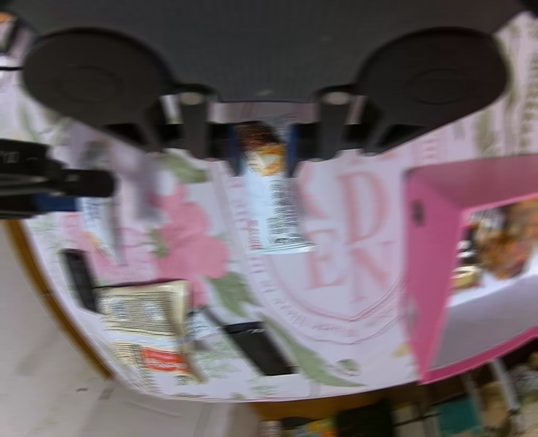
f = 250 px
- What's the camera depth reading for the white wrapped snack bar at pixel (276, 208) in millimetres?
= 153
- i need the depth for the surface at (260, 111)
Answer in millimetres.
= 196
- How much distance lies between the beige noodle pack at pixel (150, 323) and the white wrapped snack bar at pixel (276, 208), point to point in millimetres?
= 246
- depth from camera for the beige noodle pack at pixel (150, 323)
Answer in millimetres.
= 286
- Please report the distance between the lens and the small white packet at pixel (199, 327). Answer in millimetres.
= 307
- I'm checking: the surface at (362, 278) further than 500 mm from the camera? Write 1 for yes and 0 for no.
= 0
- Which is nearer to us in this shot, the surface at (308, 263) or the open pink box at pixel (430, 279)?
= open pink box at pixel (430, 279)
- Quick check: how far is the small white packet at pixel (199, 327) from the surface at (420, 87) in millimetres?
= 334
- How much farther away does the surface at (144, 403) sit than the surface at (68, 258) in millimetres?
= 843
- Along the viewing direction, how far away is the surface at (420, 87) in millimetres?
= 50
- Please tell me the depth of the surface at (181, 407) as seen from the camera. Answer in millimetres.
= 1117
